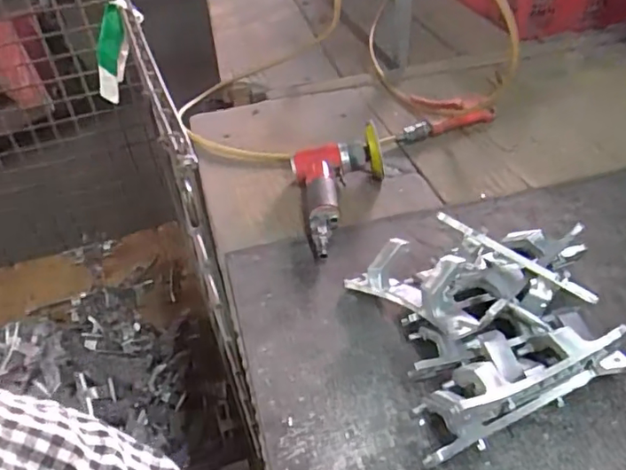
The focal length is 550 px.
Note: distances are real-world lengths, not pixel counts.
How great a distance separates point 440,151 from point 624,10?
0.522 meters

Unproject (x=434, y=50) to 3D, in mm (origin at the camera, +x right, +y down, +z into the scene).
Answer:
(206, -313, 935)

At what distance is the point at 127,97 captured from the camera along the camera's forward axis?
51.67 inches

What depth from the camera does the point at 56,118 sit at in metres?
1.316

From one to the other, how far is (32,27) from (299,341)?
3.467ft

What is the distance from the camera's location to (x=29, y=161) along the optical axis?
136.1 cm

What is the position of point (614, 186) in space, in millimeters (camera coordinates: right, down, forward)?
(350, -56, 643)

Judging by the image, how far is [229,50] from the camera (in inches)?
51.30

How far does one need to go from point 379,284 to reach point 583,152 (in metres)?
0.365

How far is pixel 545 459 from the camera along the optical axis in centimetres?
40.3

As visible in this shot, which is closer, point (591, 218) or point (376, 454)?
point (376, 454)

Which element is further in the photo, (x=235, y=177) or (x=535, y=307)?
(x=235, y=177)

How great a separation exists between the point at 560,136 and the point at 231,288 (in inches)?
18.98

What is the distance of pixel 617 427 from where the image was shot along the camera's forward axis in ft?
1.382

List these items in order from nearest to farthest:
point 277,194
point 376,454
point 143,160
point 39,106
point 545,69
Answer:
point 376,454 < point 277,194 < point 545,69 < point 39,106 < point 143,160

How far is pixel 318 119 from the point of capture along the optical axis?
0.872 m

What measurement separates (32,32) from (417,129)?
35.99 inches

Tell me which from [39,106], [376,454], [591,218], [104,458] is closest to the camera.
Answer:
[104,458]

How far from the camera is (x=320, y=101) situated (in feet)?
2.919

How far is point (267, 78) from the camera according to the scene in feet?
3.331

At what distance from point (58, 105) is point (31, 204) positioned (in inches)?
11.12

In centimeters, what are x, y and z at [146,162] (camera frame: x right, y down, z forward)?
(-43.1, -18.7, 143.2)

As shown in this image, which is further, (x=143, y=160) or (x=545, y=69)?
(x=143, y=160)
